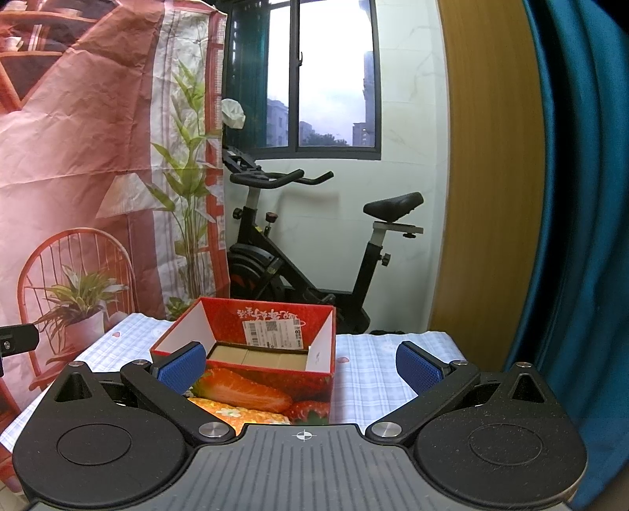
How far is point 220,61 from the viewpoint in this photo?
98.8 cm

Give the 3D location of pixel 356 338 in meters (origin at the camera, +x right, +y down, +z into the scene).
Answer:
(0.147, 0.165, 0.747)

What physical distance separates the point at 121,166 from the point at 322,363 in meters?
0.77

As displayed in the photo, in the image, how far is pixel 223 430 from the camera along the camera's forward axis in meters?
0.06

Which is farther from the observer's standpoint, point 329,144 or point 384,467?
point 329,144

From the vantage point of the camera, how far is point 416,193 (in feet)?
3.27

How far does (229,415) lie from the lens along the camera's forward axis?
1.288 ft

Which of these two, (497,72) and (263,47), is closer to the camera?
(497,72)

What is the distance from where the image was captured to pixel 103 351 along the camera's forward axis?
61.4 centimetres

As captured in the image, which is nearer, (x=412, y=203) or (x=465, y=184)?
(x=465, y=184)

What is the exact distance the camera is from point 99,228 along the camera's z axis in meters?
0.68

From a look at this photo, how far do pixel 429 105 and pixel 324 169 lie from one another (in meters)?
0.63

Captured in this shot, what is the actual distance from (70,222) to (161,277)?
0.41m

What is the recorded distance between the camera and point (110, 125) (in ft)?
2.08

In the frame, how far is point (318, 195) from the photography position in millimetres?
1468

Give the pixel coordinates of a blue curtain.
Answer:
(582, 196)

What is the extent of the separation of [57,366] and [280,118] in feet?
5.39

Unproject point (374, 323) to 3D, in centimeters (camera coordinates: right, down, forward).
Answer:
(40.3, 26.2, 154.8)
